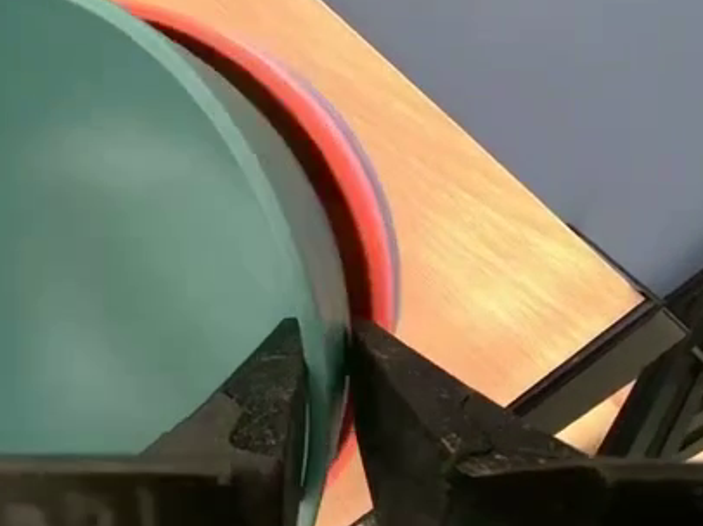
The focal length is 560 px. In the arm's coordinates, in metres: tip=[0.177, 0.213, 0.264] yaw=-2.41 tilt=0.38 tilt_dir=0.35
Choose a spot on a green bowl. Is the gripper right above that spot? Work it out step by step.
Green bowl: at (64, 243)
Spot straight below the gripper: (411, 228)
Error right in the image ≈ -0.097 m
Error up in the image ≈ 0.005 m, after correcting for the viewing angle (in raw pixels, the point is below the landing spot)
Image right, in the arm's axes = (cos(yaw), sin(yaw)) = (cos(-2.41), sin(-2.41)) = (-0.744, -0.668)
Image up, in the arm's axes = (-sin(yaw), cos(yaw)) = (0.668, -0.744)
Move = error right × image right + error up × image up = -0.097 × (-0.744, -0.668) + 0.005 × (0.668, -0.744) = (0.076, 0.061) m
Goal = tip + move = (0.177, 0.213) + (0.076, 0.061) = (0.253, 0.274) m
Length of the move = √(0.076² + 0.061²) = 0.097 m
Lined up (within 0.02 m)? 0.097 ≥ 0.02, so no
